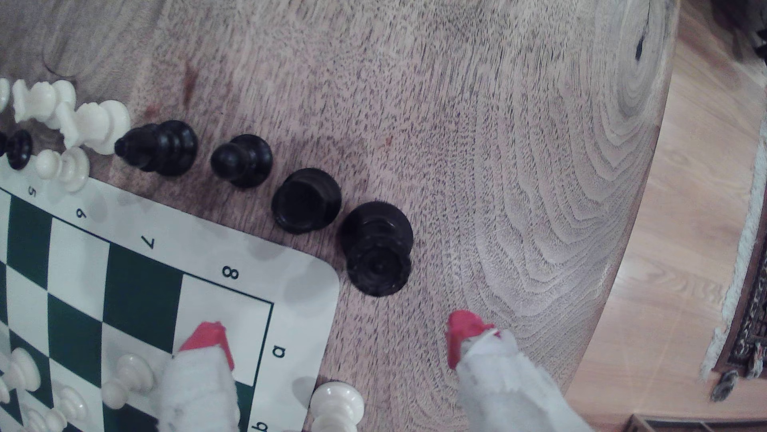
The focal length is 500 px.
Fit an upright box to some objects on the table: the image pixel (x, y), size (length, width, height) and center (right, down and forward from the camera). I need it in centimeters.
1. black chess pawn: [309, 199]; [1.8, 1.7, 3.3]; [-2.2, -0.6, 15.3] cm
2. black chess pawn: [245, 161]; [1.8, 1.4, 2.9]; [-4.5, -1.8, 15.3] cm
3. black chess pawn: [169, 148]; [2.0, 1.4, 4.3]; [-7.3, -2.3, 14.5] cm

